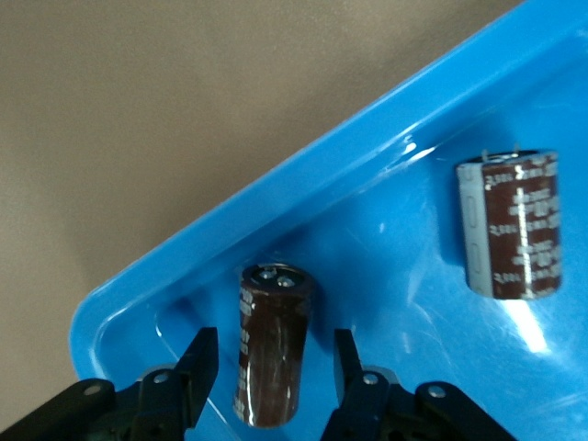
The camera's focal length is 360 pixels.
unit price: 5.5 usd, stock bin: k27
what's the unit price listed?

5.5 usd

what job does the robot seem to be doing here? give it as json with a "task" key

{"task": "picking up a capacitor from a tray"}

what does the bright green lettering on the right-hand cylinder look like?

the lettering on it isn't green, it's whitish.

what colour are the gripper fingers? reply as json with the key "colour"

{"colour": "black"}

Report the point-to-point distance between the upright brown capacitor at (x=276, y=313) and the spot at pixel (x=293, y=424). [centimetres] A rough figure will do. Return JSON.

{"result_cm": 8}

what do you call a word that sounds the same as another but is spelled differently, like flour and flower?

it's called a homophone.

